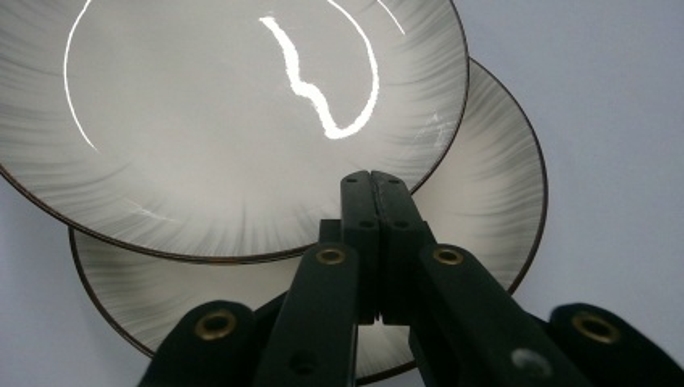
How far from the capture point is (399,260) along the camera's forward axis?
77 mm

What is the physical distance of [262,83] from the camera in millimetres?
182

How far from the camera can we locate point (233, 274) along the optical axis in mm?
117

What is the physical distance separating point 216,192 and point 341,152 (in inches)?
2.31

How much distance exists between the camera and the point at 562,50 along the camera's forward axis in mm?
225

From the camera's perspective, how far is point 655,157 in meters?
0.175

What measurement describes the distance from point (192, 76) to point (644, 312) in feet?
0.725

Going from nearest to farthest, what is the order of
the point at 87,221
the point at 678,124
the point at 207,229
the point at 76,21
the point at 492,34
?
1. the point at 87,221
2. the point at 207,229
3. the point at 76,21
4. the point at 678,124
5. the point at 492,34

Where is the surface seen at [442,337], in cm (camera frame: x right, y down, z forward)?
(1.9, 2.7, 6.5)

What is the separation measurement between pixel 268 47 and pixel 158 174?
9.1 centimetres

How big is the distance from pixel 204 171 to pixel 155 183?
20mm

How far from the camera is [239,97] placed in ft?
0.580

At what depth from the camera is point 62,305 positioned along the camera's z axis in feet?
0.431

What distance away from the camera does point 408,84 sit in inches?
6.78

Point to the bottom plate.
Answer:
(492, 200)

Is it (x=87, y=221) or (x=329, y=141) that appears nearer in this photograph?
(x=87, y=221)

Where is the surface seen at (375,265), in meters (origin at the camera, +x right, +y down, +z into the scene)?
(0.008, 0.016, 0.080)

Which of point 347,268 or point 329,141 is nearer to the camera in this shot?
point 347,268
